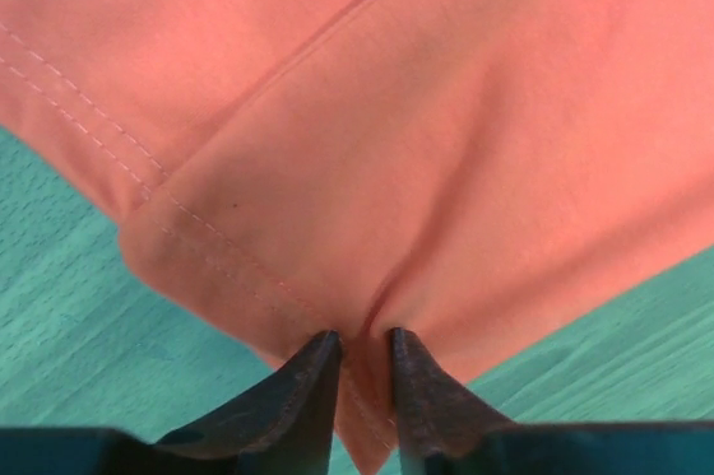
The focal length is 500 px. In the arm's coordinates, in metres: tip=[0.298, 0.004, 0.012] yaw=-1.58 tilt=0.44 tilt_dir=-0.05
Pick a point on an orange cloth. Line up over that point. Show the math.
Orange cloth: pixel (454, 155)
Going straight down, the gripper lands at: (364, 337)
Gap right in the picture ≈ 0.024 m
Gap up in the picture ≈ 0.054 m
Picture right, in the arm's axes = (cos(yaw), sin(yaw)) = (cos(-1.58), sin(-1.58)) = (-0.009, -1.000)
Picture up, in the arm's axes = (-sin(yaw), cos(yaw)) = (1.000, -0.009)
Move = gap right × picture right + gap up × picture up = 0.024 × (-0.009, -1.000) + 0.054 × (1.000, -0.009) = (0.054, -0.024) m
New position = tip + move = (0.298, 0.004) + (0.054, -0.024) = (0.352, -0.020) m
Length of the move = √(0.054² + (-0.024)²) = 0.059 m
Lined up already (within 0.02 m)? 0.059 ≥ 0.02, so no
